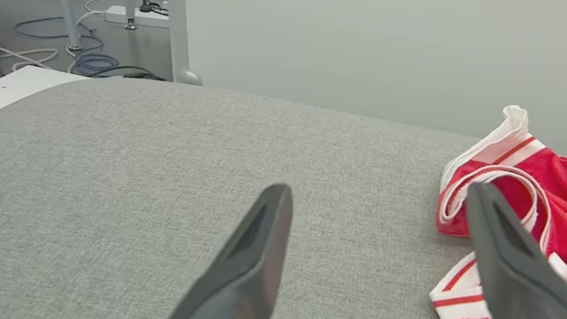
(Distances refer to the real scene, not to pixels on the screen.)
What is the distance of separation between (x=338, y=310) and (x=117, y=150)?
212 mm

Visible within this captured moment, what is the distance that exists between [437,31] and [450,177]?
14.59 inches

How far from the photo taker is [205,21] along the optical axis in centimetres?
71.2

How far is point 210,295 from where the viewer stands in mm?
76

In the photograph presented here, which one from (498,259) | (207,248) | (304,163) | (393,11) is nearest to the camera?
(498,259)

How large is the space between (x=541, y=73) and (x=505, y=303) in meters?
0.610

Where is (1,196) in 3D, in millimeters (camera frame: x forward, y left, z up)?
(310, 176, -23)

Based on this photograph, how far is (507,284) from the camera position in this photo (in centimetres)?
7.4

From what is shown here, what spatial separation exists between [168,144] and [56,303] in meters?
0.153

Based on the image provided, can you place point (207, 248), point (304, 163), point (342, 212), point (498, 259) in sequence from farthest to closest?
point (304, 163)
point (342, 212)
point (207, 248)
point (498, 259)

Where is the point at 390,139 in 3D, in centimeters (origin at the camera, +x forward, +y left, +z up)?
(40.1, -9.7, 1.9)

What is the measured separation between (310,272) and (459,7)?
1.531 feet

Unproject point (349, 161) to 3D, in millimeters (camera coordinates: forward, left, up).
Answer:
(356, -53, -1)

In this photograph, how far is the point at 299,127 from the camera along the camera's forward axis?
1.333 ft

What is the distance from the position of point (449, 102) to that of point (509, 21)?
0.141 m

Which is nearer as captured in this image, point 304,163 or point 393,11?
point 304,163

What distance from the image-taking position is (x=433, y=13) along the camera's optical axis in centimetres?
58.6

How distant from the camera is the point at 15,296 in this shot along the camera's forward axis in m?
0.242

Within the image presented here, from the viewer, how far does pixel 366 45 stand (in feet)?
2.106

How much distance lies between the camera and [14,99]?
31.78 inches

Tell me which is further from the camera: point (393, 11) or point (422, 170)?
point (393, 11)

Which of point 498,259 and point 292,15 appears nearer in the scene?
point 498,259

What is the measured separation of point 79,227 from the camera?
0.284 meters
